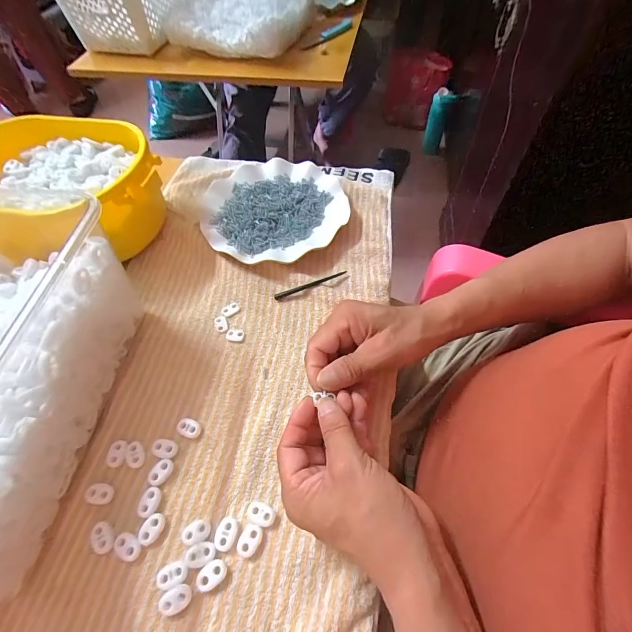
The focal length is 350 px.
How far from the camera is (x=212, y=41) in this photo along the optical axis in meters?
0.71

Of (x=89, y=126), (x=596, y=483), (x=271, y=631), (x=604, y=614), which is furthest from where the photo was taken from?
(x=89, y=126)

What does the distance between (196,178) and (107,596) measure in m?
0.48

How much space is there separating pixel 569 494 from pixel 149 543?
293mm

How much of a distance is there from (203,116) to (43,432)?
1504mm

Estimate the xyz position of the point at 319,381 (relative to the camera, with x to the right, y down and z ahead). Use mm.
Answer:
(3, 53, 279)

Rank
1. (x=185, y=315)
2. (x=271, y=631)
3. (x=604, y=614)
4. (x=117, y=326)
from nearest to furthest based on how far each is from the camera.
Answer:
(x=604, y=614) → (x=271, y=631) → (x=117, y=326) → (x=185, y=315)

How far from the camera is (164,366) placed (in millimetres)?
354

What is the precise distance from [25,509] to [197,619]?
0.14 metres

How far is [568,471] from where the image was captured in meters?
0.21

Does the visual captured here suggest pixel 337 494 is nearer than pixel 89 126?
Yes

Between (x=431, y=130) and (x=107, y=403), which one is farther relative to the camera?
(x=431, y=130)

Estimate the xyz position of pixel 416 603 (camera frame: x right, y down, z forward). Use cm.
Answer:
(5.5, 15.8, 18.9)

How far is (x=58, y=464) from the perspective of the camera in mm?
270

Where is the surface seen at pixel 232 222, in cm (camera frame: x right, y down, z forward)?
(-10.5, -11.8, 43.4)

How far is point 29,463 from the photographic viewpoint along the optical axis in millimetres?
242

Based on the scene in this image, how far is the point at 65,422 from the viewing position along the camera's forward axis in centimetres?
27.5

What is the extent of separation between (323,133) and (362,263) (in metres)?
1.09

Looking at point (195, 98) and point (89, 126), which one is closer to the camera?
point (89, 126)

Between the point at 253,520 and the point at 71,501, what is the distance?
0.15m

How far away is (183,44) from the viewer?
73.5cm

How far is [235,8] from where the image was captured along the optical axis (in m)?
0.73

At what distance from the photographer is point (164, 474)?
29.3cm
